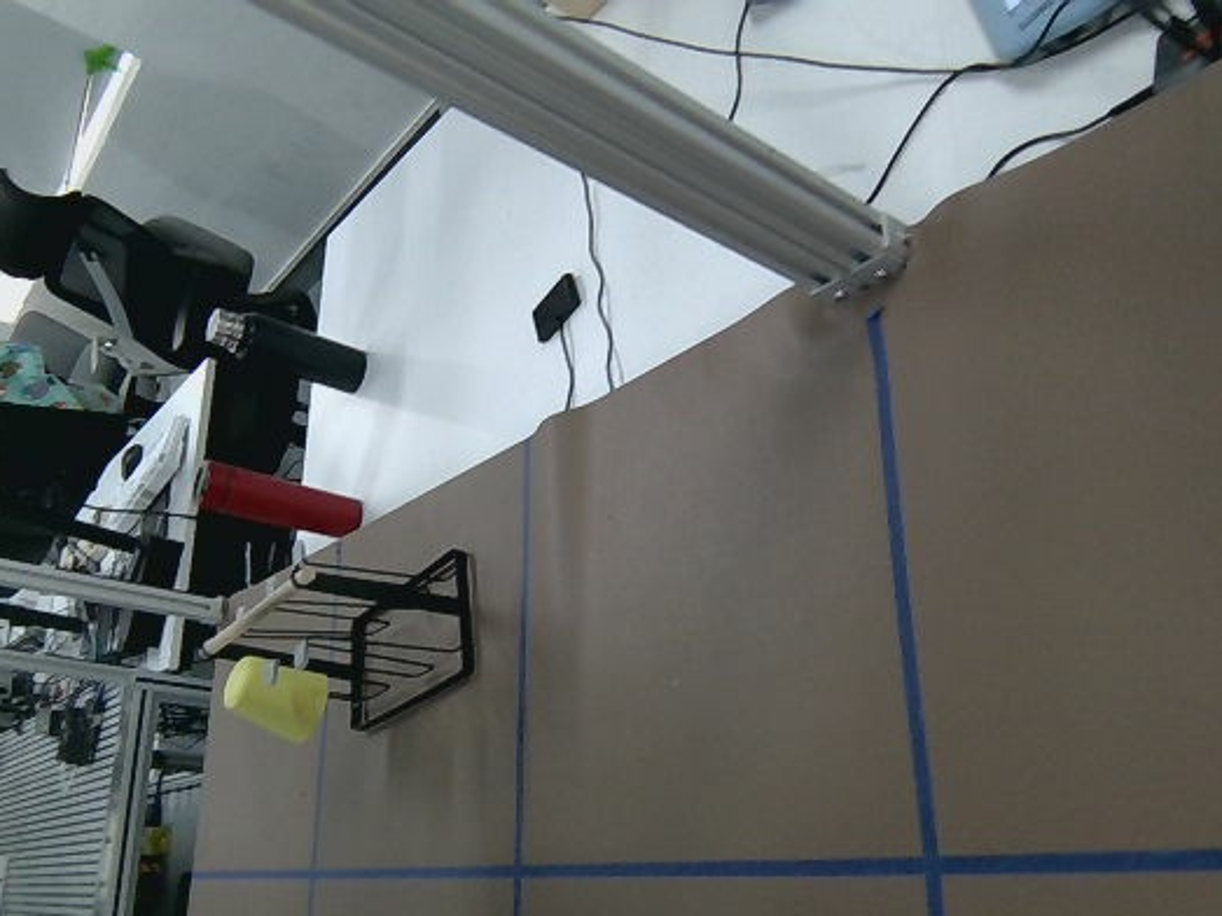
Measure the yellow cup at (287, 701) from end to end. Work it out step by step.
True span ~ 9.7 cm
Opposite edges: (227, 681), (320, 712)
Span in the image = sqrt((320 - 227)**2 + (712 - 681)**2) = 98 px
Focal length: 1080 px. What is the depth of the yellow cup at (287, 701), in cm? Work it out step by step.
Distance = focal length * true span / span in the image = 1080 * 9.7 / 98 = 106.9 cm
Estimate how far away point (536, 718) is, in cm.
98.2
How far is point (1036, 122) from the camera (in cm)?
71.1
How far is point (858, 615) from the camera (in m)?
0.687
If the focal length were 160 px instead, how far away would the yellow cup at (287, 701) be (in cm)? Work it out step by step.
Distance = focal length * true span / span in the image = 160 * 9.7 / 98 = 15.8 cm
